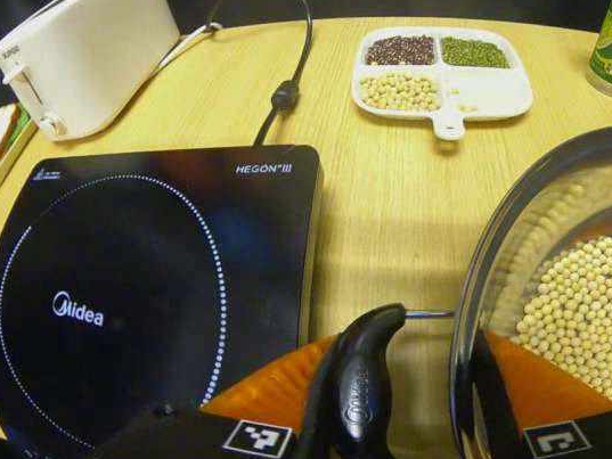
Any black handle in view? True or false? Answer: true
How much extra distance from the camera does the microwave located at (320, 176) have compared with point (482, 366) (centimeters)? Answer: This image doesn't seem to have a microwave in it.
